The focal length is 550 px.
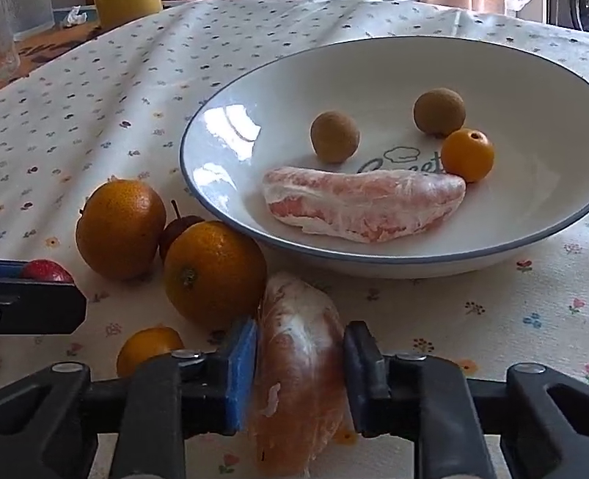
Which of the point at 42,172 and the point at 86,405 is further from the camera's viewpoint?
the point at 42,172

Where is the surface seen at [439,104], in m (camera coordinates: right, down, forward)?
(0.076, -0.070, 0.274)

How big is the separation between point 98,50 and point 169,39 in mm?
86

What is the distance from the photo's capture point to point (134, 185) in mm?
228

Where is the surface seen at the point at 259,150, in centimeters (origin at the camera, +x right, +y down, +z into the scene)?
(-1.8, -4.7, 28.3)

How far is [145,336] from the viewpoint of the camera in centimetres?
18.4

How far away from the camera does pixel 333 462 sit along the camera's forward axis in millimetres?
158

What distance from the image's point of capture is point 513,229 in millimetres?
212

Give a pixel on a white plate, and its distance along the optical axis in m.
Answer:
(566, 221), 0.169 m

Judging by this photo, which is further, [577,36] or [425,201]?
[577,36]

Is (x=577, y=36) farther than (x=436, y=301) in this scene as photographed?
Yes

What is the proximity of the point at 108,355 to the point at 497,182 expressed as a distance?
187 millimetres

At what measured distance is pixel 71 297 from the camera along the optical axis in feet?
0.595

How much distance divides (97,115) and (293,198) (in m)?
0.232

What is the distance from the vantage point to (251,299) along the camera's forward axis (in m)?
0.189

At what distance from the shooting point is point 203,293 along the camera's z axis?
0.618 feet

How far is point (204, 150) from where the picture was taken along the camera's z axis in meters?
0.254

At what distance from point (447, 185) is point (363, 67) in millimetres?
129
